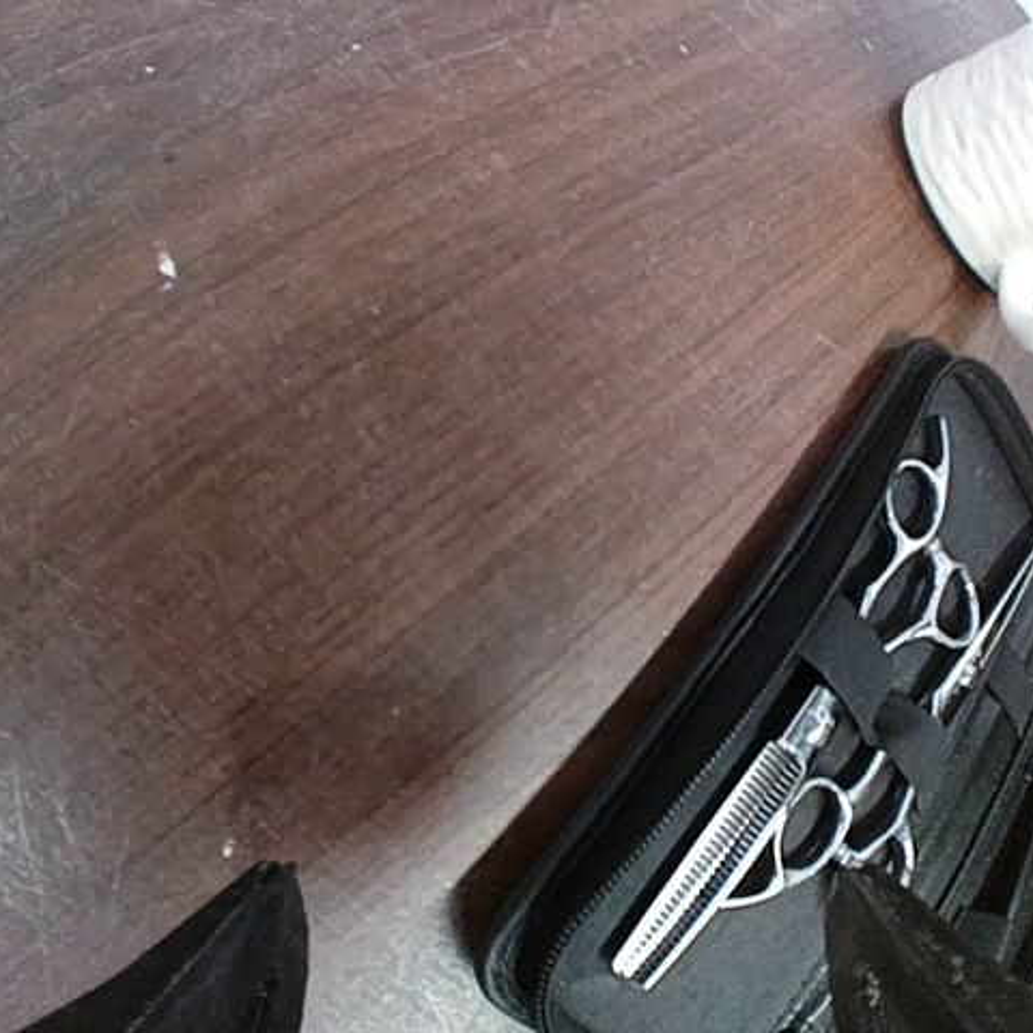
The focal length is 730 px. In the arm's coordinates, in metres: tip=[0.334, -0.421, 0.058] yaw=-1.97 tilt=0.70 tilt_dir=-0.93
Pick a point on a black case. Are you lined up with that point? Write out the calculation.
Black case: at (1019, 827)
Where the gripper would land if lowered vertically: (473, 838)
Offset right in the picture ≈ 0.182 m
Offset up in the picture ≈ -0.024 m
Picture right, in the arm's axes = (cos(yaw), sin(yaw)) = (cos(-1.97), sin(-1.97)) = (-0.389, -0.921)
Picture up, in the arm's axes = (-sin(yaw), cos(yaw)) = (0.921, -0.389)
Move = offset right · picture right + offset up · picture up = 0.182 · (-0.389, -0.921) + (-0.024) · (0.921, -0.389) = (-0.093, -0.158) m
New position = tip + move = (0.334, -0.421) + (-0.093, -0.158) = (0.241, -0.579) m
Length of the move = √((-0.093)² + (-0.158)²) = 0.183 m
Lined up (within 0.02 m)? 0.183 ≥ 0.02, so no
